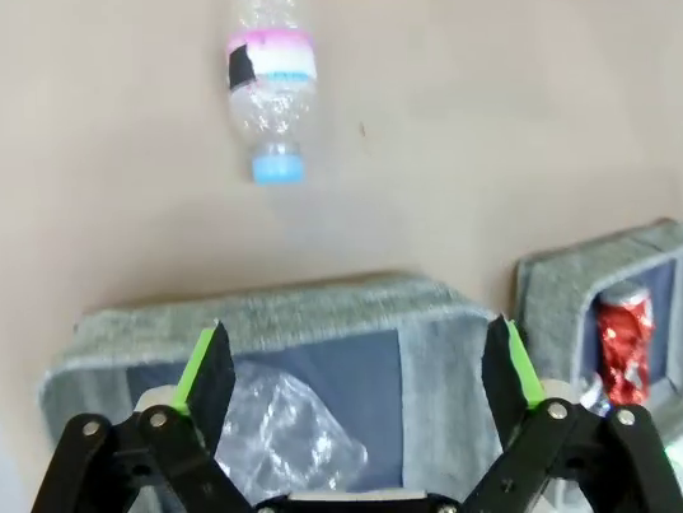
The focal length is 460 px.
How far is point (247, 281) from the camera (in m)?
0.317
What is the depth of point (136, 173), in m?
0.295
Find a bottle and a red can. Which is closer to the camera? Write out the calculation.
Bottle: at (272, 73), depth: about 26.4 cm
Red can: at (626, 308), depth: about 34.9 cm
Compare the depths: 26.4 < 34.9
Closer: bottle
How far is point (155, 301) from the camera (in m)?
0.302
